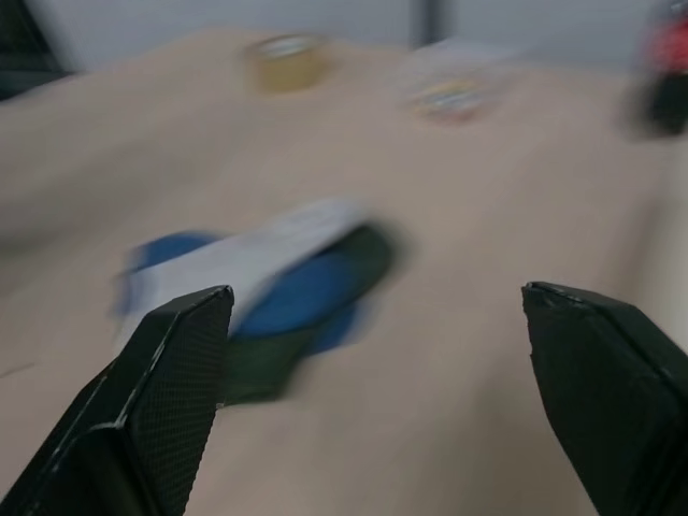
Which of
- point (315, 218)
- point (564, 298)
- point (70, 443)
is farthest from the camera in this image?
point (315, 218)

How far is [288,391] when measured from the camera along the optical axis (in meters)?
0.242

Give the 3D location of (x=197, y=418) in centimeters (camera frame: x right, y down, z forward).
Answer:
(-2.6, 2.9, 7.7)

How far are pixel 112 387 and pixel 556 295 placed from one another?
0.266ft

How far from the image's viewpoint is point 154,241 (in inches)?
13.78

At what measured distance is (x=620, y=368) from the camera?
6.5 centimetres

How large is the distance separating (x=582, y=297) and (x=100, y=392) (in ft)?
0.272

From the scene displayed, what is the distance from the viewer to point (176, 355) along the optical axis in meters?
0.070

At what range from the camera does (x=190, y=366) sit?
0.075 m

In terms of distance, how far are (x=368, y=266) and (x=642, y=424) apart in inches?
9.54

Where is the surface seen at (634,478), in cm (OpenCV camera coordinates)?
(4.4, 3.3, 6.2)

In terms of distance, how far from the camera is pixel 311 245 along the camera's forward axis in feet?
1.000

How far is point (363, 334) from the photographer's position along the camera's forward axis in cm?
26.7

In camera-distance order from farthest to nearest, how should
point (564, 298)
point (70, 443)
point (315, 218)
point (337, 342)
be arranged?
1. point (315, 218)
2. point (337, 342)
3. point (564, 298)
4. point (70, 443)

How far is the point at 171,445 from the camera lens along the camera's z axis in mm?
66

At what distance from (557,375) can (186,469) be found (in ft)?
0.233

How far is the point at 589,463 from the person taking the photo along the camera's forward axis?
0.072 metres

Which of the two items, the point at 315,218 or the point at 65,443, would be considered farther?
the point at 315,218

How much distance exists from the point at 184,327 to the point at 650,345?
2.97 inches

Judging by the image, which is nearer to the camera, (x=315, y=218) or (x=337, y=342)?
(x=337, y=342)

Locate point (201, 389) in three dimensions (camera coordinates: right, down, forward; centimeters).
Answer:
(-2.6, 2.5, 7.9)

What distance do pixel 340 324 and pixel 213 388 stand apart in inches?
7.37
